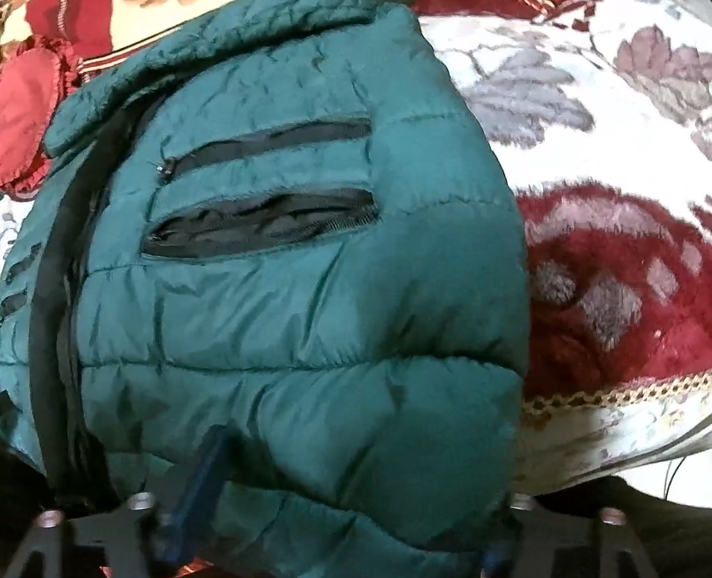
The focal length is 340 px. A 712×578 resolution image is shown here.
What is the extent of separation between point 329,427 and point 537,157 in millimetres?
146

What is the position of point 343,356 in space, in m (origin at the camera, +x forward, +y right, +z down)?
(0.097, -0.004, 0.019)

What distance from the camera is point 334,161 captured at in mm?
126

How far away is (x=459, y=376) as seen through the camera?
85mm

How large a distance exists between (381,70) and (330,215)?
92 millimetres

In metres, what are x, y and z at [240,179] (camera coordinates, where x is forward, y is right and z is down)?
(0.137, -0.048, -0.049)

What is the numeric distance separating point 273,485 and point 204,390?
0.146 feet

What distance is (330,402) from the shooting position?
3.66 inches

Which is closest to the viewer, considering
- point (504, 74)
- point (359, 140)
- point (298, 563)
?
point (298, 563)

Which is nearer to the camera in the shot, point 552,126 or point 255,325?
point 255,325

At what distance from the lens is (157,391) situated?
12.3 cm

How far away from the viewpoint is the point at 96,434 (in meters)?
0.13

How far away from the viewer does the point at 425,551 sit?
2.74 inches

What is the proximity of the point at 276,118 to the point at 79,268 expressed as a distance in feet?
0.45

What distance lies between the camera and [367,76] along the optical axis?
0.14 metres

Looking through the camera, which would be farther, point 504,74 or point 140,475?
point 504,74

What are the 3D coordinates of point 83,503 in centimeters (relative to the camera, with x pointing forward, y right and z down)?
(13.2, -17.2, 12.8)

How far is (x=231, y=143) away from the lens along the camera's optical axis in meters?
0.15

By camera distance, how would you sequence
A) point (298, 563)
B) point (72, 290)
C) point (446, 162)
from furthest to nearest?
point (72, 290) > point (446, 162) > point (298, 563)

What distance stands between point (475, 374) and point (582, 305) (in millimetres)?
68

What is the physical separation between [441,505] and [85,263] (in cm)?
20.4

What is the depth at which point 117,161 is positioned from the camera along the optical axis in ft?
0.62
